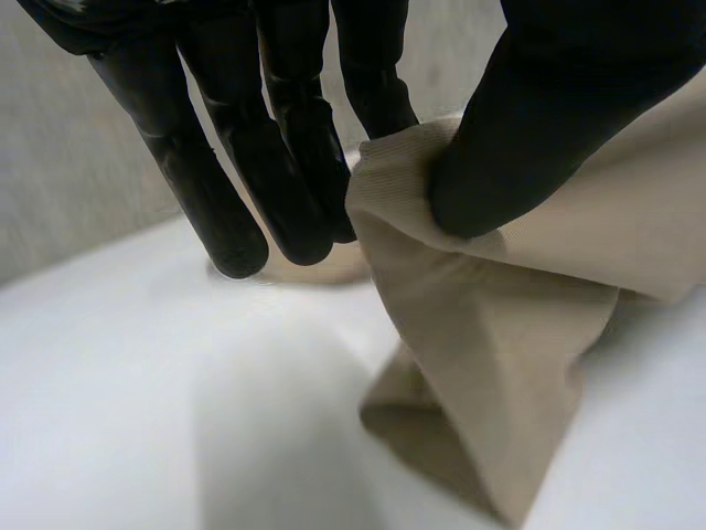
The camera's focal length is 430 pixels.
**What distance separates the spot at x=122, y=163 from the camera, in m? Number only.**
0.624

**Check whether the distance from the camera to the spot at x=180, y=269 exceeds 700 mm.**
No

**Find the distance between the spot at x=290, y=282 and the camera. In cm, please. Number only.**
37.7

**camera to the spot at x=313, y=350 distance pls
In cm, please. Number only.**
28.2

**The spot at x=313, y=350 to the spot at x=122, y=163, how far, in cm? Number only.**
50.5

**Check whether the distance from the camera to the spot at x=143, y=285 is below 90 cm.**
Yes

